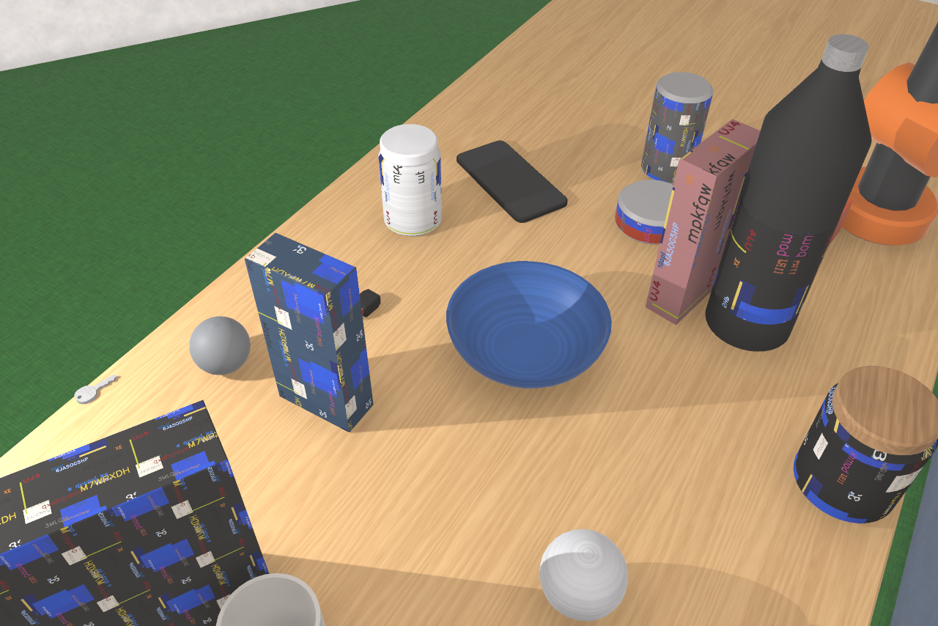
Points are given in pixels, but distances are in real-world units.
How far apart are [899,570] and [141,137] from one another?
2.27 metres

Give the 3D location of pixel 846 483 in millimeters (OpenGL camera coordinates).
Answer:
(303, -137, -655)

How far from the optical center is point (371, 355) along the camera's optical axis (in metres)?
0.82

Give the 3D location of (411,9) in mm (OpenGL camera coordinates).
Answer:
(-217, 1148, -3079)

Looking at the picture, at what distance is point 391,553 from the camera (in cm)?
66.8

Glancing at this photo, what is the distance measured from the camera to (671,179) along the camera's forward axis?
3.314ft

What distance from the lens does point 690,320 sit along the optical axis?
855 mm

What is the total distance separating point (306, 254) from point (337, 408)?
0.15 m

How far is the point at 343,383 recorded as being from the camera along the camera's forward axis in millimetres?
703

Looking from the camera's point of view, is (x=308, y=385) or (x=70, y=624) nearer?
(x=70, y=624)

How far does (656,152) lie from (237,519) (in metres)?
0.68

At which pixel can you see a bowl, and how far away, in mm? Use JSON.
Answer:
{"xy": [528, 323], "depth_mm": 845}

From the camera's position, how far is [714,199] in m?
0.74

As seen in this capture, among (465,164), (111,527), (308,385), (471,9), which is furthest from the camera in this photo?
(471,9)

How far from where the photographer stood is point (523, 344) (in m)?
0.82

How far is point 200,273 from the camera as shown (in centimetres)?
205.2

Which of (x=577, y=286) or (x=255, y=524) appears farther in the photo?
(x=577, y=286)

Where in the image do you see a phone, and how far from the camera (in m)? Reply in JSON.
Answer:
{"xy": [511, 181], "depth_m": 1.008}

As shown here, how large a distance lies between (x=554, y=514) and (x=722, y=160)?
347 millimetres
